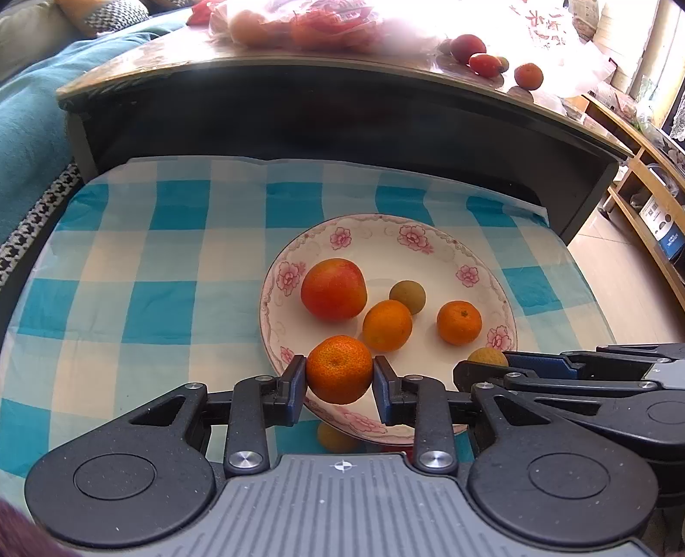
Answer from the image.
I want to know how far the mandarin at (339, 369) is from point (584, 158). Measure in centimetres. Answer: 39.2 centimetres
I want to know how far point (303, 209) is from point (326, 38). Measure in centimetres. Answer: 16.2 centimetres
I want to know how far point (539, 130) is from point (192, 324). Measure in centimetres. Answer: 37.0 centimetres
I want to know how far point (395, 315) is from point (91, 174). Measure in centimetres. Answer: 32.9 centimetres
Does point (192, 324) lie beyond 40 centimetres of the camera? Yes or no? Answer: No
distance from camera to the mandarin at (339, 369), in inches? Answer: 5.3 inches
